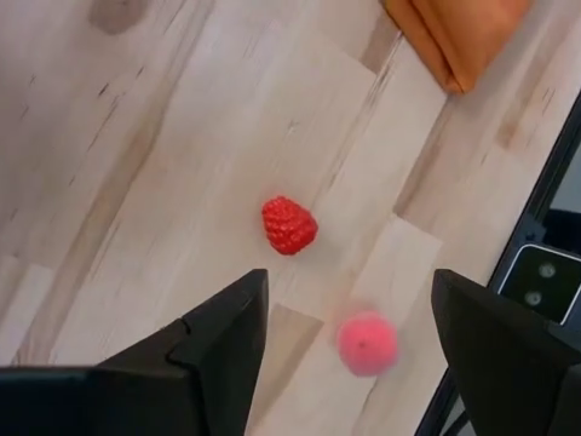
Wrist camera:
Q1. From the tips of the fingers, how far forward along the approach axis is the small red raspberry in cm? No need to be exact. Return JSON.
A1. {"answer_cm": 7}

Q2. Which way and how far, horizontally and vertically, to line the fingers up with the matte pink ball in cm? No need to be exact. Return JSON. Use signs: + is right and down.
A2. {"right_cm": 1, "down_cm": 7}

Q3. From the tips of the fingers, how far forward along the approach axis is the matte pink ball in cm? No need to be exact. Return JSON.
A3. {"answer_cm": 7}

Q4. is the gripper right of the small red raspberry
Return JSON.
A4. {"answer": true}

